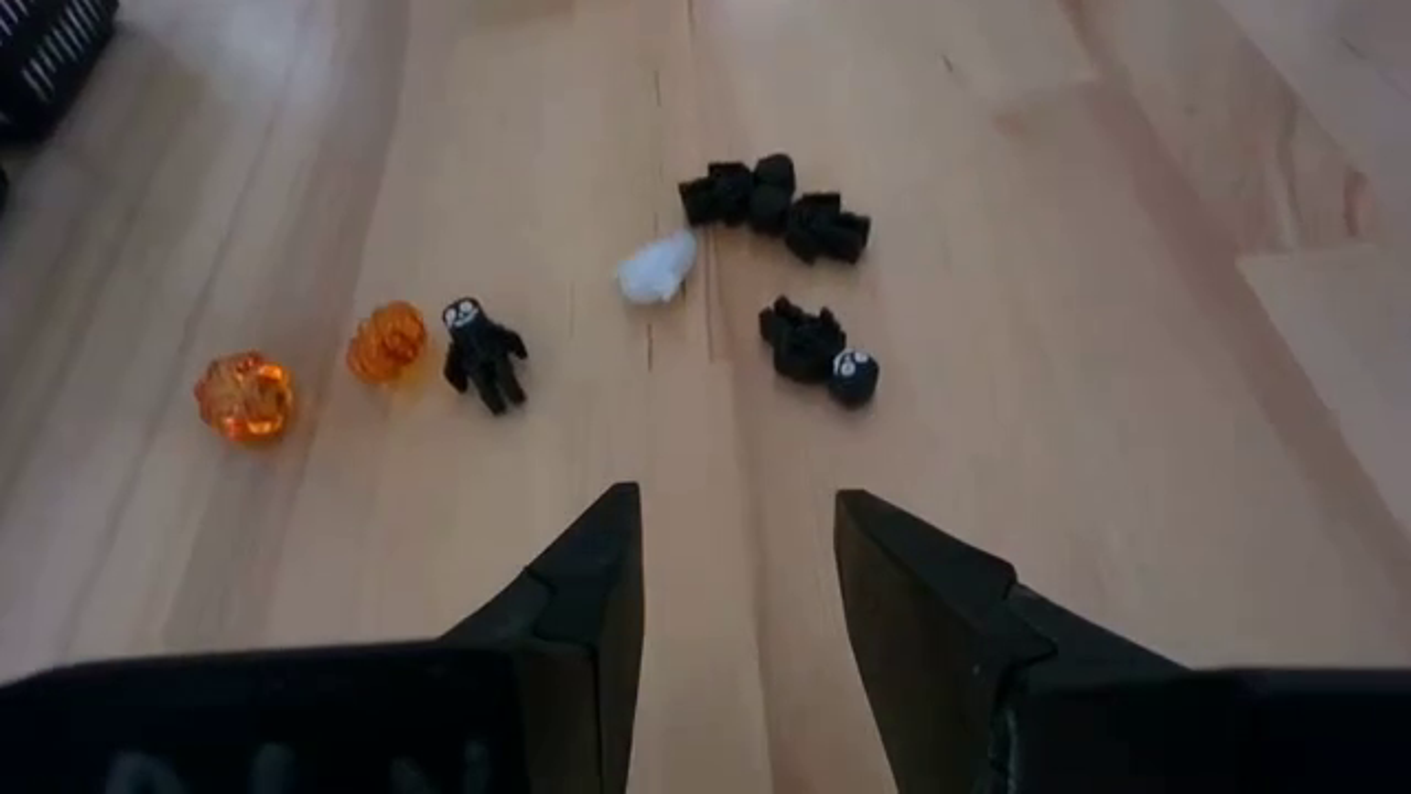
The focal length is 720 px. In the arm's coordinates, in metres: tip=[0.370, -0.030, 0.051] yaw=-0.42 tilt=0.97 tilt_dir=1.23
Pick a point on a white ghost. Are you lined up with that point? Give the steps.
White ghost: at (653, 272)
Where the gripper would land, going straight down: (786, 631)
Error right in the picture ≈ -0.030 m
Error up in the picture ≈ 0.093 m
Picture right, in the arm's axes = (cos(yaw), sin(yaw)) = (cos(-0.42), sin(-0.42)) = (0.913, -0.408)
Picture up, in the arm's axes = (-sin(yaw), cos(yaw)) = (0.408, 0.913)
Move = error right · picture right + error up · picture up = -0.030 · (0.913, -0.408) + 0.093 · (0.408, 0.913) = (0.011, 0.097) m
Target = tip + move = (0.370, -0.030) + (0.011, 0.097) = (0.381, 0.067) m
Distance to move = √(0.011² + 0.097²) = 0.098 m
Lined up (within 0.02 m)? 0.098 ≥ 0.02, so no
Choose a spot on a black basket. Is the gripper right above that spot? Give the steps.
Black basket: at (51, 47)
Where the gripper would land, going straight down: (786, 631)
Error right in the picture ≈ -0.264 m
Error up in the picture ≈ 0.219 m
Picture right, in the arm's axes = (cos(yaw), sin(yaw)) = (cos(-0.42), sin(-0.42)) = (0.913, -0.408)
Picture up, in the arm's axes = (-sin(yaw), cos(yaw)) = (0.408, 0.913)
Move = error right · picture right + error up · picture up = -0.264 · (0.913, -0.408) + 0.219 · (0.408, 0.913) = (-0.152, 0.308) m
Target = tip + move = (0.370, -0.030) + (-0.152, 0.308) = (0.218, 0.278) m
Distance to move = √((-0.152)² + 0.308²) = 0.343 m
Lined up (within 0.02 m)? 0.343 ≥ 0.02, so no
